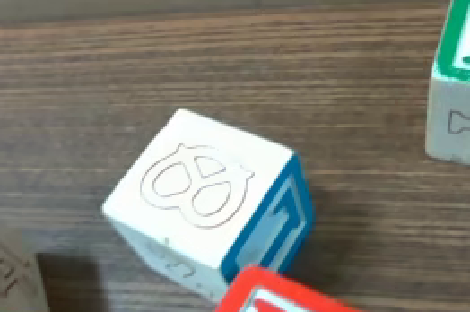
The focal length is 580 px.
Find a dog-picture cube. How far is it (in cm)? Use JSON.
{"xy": [205, 208], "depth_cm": 11.3}
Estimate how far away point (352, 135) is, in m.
0.156
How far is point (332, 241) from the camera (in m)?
0.139
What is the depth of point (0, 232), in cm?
13.4
